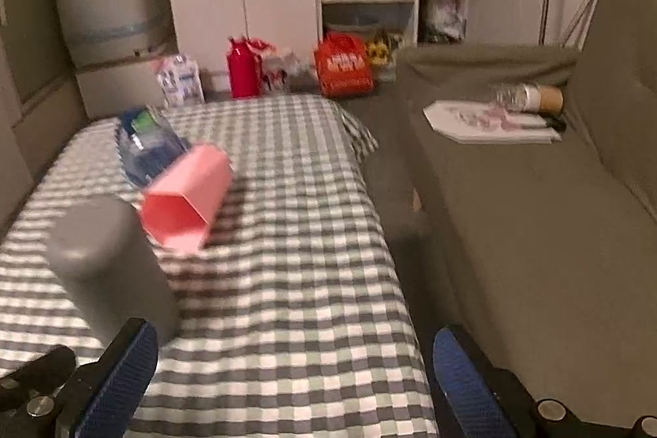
[INFO] the pink cup overall length (m): 0.105
[INFO] width of the pink cup (m): 0.061
[INFO] depth of the pink cup (m): 0.343
